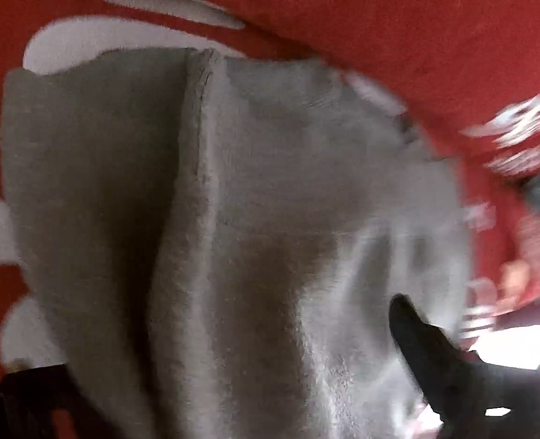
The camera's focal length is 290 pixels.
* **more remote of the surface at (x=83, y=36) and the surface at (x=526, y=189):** The surface at (x=526, y=189).
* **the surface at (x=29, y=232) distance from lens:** 9.7 cm.
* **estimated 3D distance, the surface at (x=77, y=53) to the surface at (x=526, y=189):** 106.2 cm.
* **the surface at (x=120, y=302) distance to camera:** 11.2 cm.
